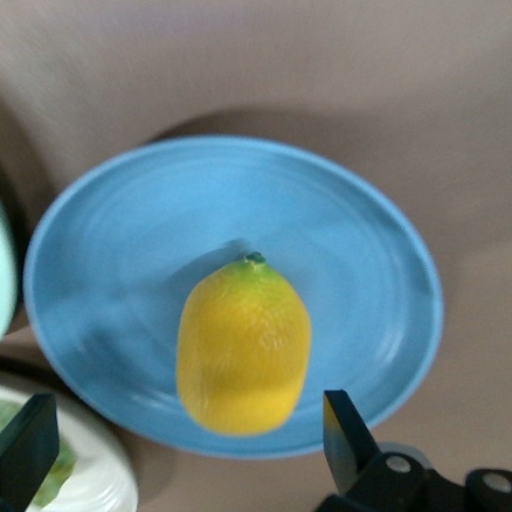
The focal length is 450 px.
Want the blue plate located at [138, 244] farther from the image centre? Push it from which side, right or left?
right
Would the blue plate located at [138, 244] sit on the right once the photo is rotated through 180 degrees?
yes
